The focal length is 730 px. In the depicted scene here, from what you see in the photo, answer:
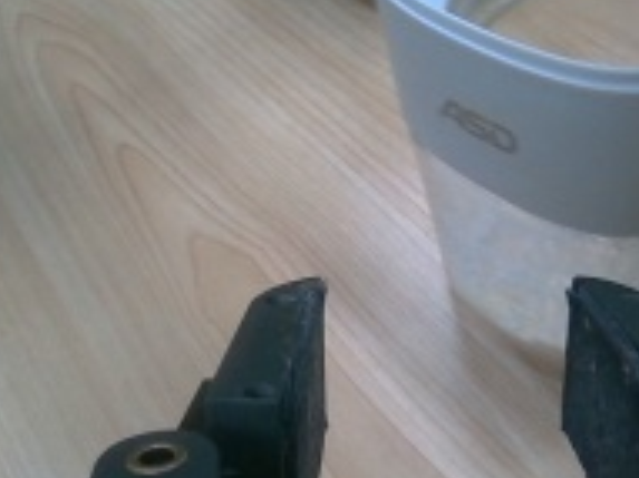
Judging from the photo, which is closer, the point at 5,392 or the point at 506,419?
the point at 506,419

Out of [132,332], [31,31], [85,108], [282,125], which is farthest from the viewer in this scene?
[31,31]

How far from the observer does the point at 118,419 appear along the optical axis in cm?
21.3

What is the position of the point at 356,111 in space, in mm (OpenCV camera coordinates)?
(13, -44, 259)

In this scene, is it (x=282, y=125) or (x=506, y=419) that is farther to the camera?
(x=282, y=125)

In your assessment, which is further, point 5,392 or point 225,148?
point 225,148

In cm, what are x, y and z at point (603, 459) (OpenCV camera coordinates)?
(3.6, 2.8, 8.6)

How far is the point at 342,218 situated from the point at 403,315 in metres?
0.042

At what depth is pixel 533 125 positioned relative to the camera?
4.45 inches

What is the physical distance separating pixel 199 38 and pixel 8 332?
0.458ft

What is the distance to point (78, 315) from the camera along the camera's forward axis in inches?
9.47

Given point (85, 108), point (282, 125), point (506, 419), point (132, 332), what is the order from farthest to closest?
point (85, 108), point (282, 125), point (132, 332), point (506, 419)

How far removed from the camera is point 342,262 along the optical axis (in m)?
0.223

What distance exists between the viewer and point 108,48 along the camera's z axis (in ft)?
1.059

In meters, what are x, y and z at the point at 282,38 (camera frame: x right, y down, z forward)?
(-0.014, -0.078, 0.295)

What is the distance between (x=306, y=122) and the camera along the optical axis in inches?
10.34

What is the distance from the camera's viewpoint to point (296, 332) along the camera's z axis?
0.290 ft

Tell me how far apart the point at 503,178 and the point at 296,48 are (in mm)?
176

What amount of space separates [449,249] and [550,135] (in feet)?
0.282

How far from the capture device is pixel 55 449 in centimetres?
21.3

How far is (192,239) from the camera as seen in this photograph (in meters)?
0.246

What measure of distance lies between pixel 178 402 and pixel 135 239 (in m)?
0.067
